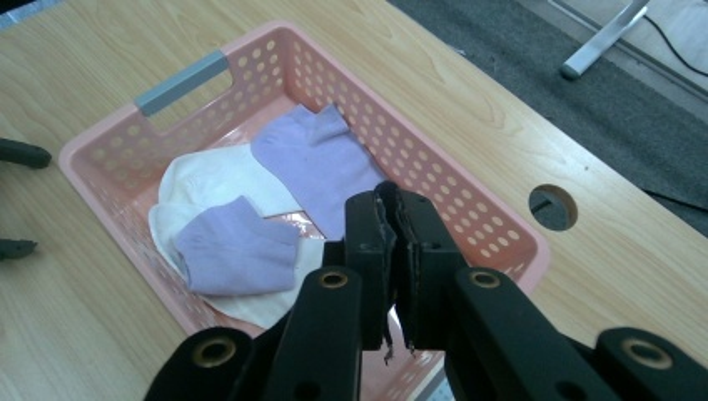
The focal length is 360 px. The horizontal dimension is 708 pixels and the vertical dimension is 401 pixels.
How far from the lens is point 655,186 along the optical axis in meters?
1.08

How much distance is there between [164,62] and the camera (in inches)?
15.31

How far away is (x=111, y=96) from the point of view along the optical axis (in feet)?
1.21

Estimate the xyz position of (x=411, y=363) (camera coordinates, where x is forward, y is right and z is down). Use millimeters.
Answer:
(284, 46, 127)

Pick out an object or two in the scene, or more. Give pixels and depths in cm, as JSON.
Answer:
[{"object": "wooden table", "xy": [82, 333], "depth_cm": 28.5}, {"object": "pink basket", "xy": [466, 208], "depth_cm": 28.8}]

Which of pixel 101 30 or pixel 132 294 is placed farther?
pixel 101 30

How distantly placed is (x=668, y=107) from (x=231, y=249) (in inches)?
59.41

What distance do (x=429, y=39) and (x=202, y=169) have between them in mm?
296

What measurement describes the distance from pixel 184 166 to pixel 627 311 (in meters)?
0.42

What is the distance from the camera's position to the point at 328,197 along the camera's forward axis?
0.33m

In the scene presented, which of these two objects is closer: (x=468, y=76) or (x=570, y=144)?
(x=570, y=144)

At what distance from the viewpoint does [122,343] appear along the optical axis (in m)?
0.28

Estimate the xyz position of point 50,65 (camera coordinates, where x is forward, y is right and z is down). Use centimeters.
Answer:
(37.8, -31.7, -14.2)

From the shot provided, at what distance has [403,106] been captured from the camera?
15.31 inches

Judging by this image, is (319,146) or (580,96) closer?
(319,146)

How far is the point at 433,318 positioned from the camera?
80 mm

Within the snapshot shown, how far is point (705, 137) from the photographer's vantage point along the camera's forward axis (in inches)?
45.73

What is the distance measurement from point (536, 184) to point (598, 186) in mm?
66
